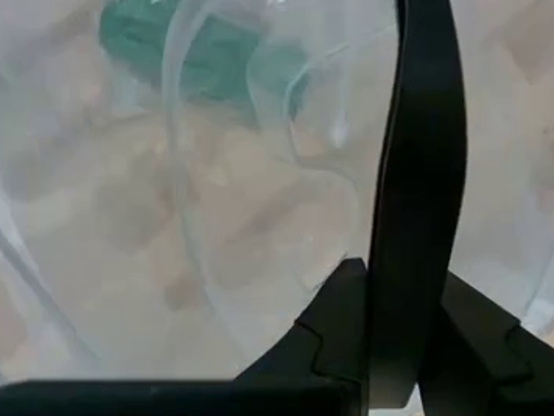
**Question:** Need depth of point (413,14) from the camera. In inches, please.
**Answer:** Roughly 2.6 inches from the viewpoint.

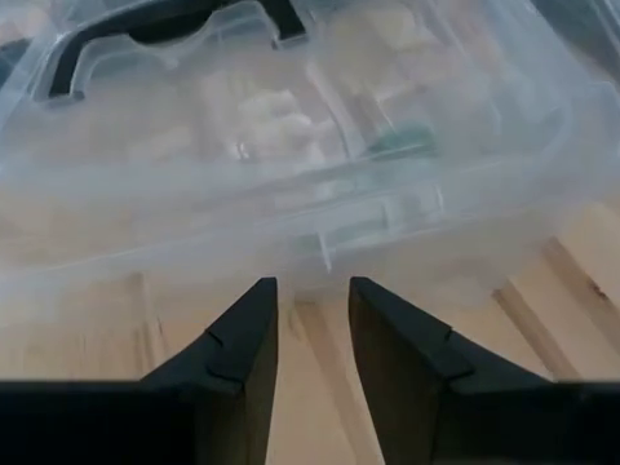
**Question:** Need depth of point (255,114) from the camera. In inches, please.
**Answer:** Roughly 14.5 inches from the viewpoint.

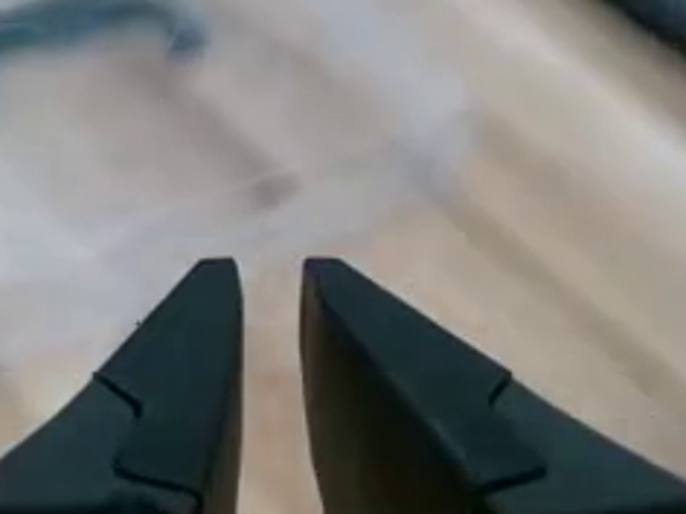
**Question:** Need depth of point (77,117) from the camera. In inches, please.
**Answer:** Roughly 13.4 inches from the viewpoint.

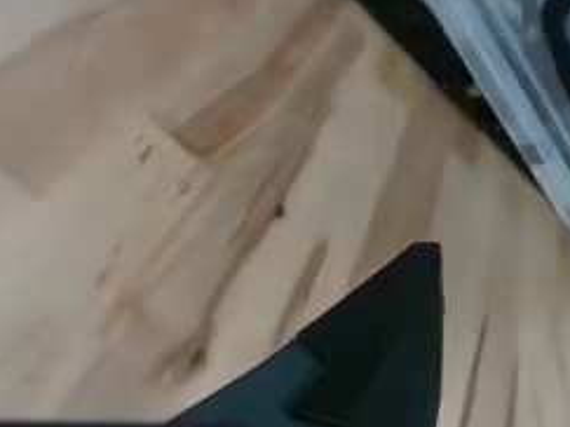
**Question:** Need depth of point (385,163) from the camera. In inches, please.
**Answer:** Roughly 19.8 inches from the viewpoint.

